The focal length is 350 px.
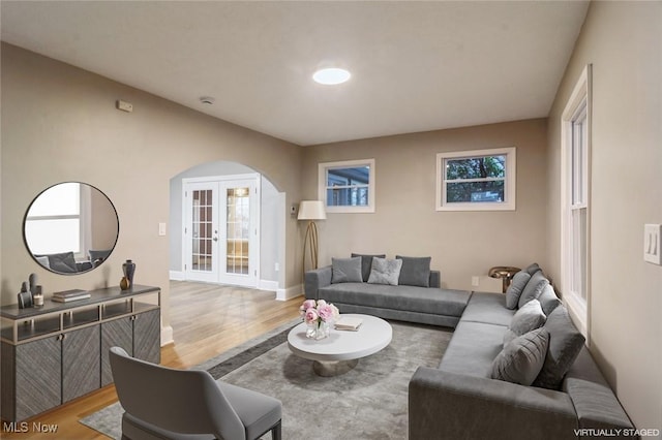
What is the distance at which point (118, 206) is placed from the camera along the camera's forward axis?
339 cm

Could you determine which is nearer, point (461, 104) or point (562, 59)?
point (562, 59)

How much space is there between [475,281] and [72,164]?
485 centimetres

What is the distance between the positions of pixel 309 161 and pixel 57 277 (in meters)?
4.15

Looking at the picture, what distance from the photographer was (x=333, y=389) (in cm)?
273

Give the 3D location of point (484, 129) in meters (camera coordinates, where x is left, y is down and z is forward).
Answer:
(-2.14, -1.26, 4.94)

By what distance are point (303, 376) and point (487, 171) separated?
3.78 meters

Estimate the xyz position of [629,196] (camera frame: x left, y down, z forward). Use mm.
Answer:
(-1223, -95, 1452)

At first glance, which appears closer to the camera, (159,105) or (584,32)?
(584,32)

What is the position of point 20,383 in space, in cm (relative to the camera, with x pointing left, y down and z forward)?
(203, 107, 232)

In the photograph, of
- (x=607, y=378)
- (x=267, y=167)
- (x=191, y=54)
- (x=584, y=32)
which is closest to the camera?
(x=607, y=378)

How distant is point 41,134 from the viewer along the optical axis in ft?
9.23

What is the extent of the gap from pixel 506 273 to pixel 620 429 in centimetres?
334

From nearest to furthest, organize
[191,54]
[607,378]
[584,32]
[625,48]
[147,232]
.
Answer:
[625,48] < [607,378] < [584,32] < [191,54] < [147,232]

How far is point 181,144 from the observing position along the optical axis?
401cm

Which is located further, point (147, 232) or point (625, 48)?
point (147, 232)

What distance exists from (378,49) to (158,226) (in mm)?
2803

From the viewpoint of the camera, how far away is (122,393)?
152 cm

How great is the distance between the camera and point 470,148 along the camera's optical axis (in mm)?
5023

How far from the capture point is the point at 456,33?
2465mm

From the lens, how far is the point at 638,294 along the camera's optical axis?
1.35 metres

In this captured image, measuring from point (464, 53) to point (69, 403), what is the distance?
13.0ft

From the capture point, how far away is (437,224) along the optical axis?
523 cm
